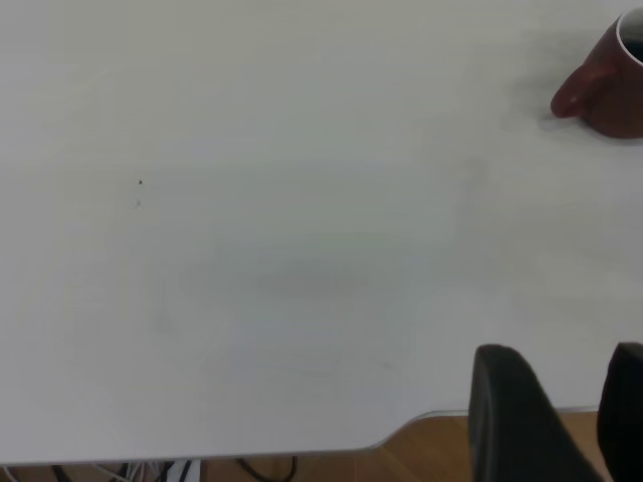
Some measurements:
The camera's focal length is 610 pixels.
Input: camera to the red cup located at (608, 81) distance pls
Tell me briefly.
Output: Roughly 525 mm from the viewpoint.
Input: farther from camera: pixel (422, 70) than pixel (256, 274)? Return a boolean.
Output: true
Input: What is the depth value of pixel (370, 174)? Tell me briefly.
Output: Somewhere near 559 mm.
Input: Which of these two is further from the camera: pixel (21, 161), pixel (531, 418)? Answer in a sentence.
Output: My answer is pixel (21, 161).
Input: Between the red cup located at (608, 81) and pixel (21, 161), what's the distance? Answer in a sentence.
Output: They're about 517 mm apart.
Input: Are the camera and pixel (38, 433) separated by more than 1000 mm? Return a boolean.
Output: false
